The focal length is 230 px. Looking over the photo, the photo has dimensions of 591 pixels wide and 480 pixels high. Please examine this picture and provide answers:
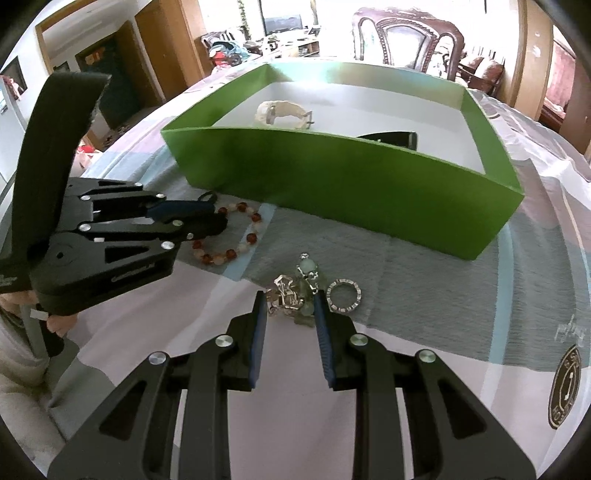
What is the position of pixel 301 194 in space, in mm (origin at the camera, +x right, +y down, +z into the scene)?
(6, -32, 158)

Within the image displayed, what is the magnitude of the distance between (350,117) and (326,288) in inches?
8.80

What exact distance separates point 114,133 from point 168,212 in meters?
4.47

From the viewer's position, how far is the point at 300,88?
26.9 centimetres

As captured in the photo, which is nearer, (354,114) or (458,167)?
(458,167)

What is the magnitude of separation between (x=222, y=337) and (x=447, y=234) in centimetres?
14.3

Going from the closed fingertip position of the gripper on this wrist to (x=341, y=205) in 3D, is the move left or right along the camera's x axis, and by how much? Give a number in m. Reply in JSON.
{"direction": "right", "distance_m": 0.032}

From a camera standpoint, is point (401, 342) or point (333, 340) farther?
point (401, 342)

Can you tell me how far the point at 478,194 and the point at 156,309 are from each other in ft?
0.73

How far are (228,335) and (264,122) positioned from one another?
21.0 cm

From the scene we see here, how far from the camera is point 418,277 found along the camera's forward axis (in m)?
0.13

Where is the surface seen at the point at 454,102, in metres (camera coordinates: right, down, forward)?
(0.199, -0.170, 0.187)

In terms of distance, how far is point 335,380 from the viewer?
63 mm

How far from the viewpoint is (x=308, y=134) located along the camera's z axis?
4.46 inches

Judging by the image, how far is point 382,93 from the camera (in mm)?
229

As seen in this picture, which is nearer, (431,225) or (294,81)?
(431,225)

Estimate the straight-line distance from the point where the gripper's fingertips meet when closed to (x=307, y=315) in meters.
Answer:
0.01

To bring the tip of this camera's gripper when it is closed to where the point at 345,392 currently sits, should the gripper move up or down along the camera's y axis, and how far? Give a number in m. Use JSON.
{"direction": "down", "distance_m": 0.047}

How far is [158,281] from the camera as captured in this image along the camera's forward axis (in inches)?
6.20

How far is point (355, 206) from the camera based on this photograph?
0.14 meters

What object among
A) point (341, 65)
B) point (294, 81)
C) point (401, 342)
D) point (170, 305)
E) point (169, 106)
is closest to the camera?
point (401, 342)

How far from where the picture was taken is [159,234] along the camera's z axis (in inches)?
4.56

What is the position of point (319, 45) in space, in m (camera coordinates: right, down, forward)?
(0.546, -3.898, 3.272)

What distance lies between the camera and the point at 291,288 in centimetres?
13.3

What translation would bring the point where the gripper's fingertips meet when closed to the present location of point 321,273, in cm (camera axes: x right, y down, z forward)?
(1.8, -1.5, 1.7)

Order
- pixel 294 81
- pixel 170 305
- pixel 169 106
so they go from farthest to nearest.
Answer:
1. pixel 169 106
2. pixel 294 81
3. pixel 170 305

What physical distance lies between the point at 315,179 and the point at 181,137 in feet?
0.38
